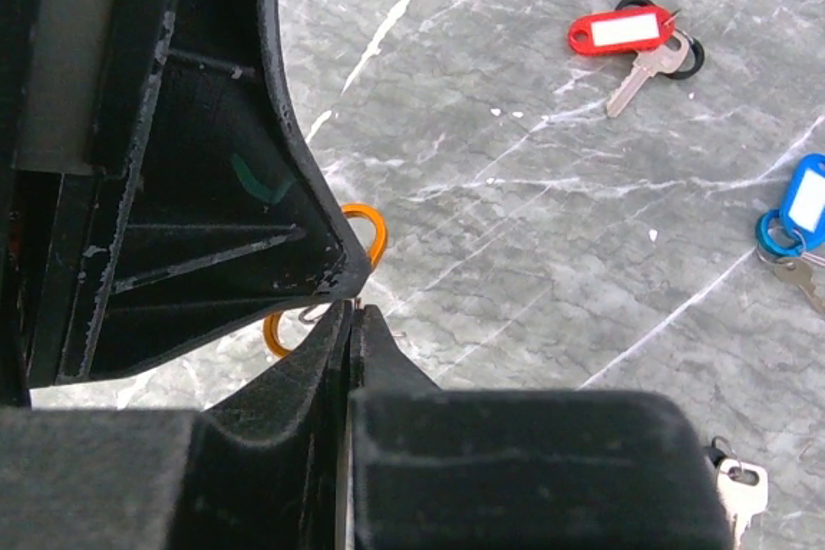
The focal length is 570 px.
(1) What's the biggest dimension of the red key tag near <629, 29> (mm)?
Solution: 48 millimetres
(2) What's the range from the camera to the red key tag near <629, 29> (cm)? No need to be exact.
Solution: 27 centimetres
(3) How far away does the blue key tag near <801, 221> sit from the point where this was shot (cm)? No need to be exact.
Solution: 25 centimetres
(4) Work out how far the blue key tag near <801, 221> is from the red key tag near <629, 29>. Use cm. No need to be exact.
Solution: 12 centimetres
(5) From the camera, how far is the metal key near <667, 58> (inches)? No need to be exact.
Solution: 11 inches
